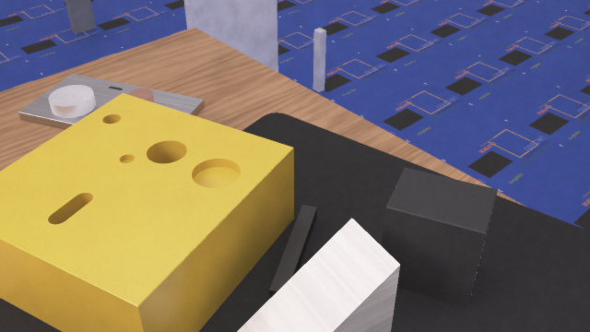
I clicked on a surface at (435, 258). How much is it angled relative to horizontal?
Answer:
~90 degrees
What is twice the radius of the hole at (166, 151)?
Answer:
~1 inch
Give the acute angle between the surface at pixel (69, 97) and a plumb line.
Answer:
~90 degrees
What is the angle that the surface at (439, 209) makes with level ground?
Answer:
~0 degrees
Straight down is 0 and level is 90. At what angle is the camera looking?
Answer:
~53 degrees
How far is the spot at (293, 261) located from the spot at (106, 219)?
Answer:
~5 inches
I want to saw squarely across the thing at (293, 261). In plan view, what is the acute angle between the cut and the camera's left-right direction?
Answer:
~15 degrees
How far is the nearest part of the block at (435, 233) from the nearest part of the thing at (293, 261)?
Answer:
~2 inches
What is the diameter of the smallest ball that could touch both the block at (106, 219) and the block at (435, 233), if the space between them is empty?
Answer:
~3 inches
